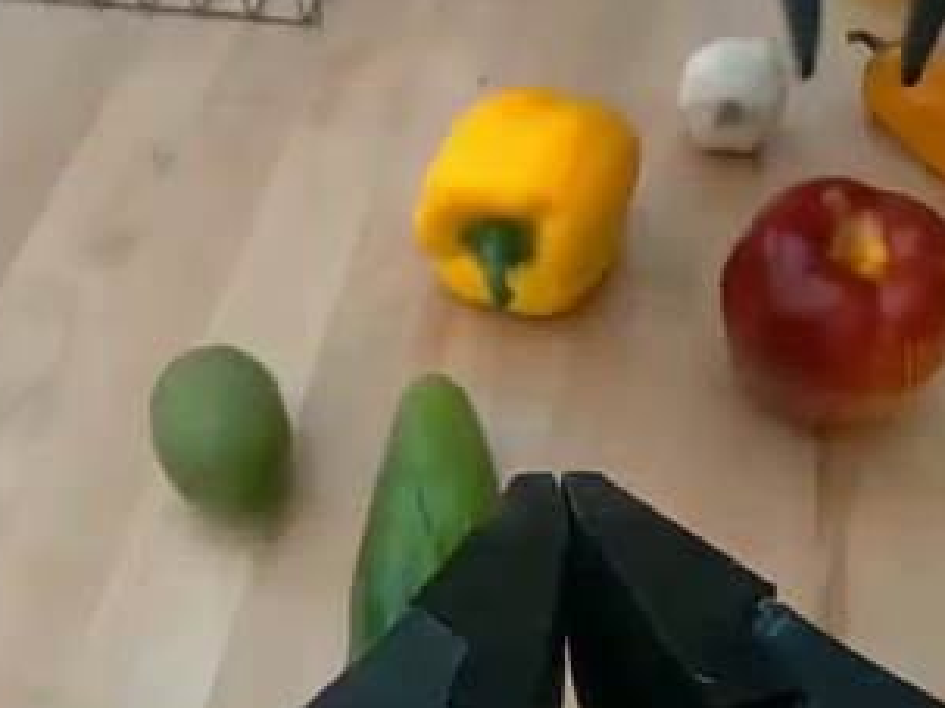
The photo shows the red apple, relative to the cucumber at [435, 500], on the right.
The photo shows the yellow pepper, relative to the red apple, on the left.
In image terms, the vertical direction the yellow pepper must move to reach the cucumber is down.
